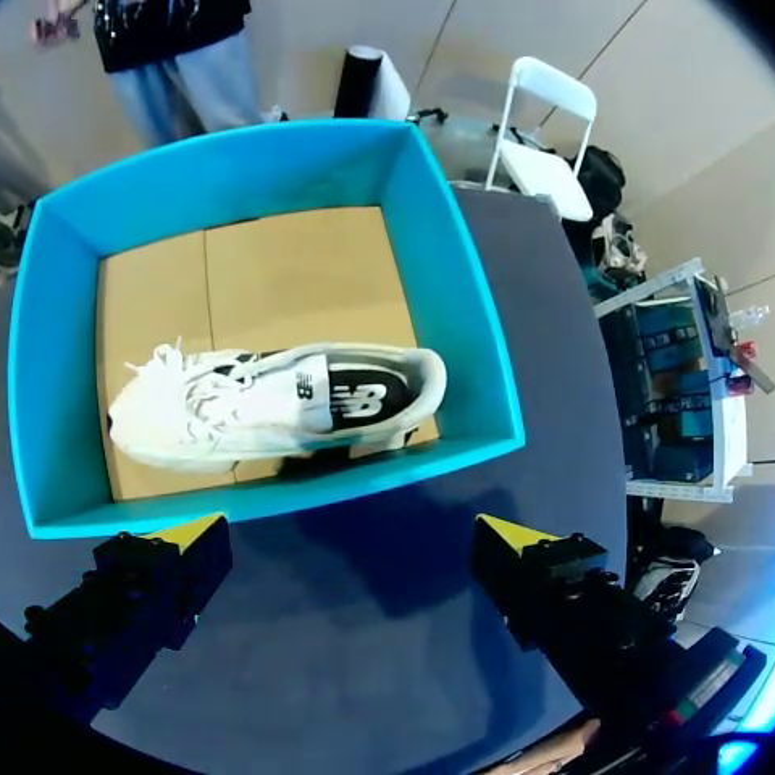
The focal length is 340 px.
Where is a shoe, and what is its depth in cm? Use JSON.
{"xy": [205, 412], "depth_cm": 23.3}
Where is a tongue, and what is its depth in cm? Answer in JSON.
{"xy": [288, 396], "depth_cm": 22.7}
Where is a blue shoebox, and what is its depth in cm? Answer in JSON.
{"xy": [234, 176], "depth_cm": 26.6}
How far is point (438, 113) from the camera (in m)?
1.373
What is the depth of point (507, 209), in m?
0.416
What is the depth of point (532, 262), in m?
0.408
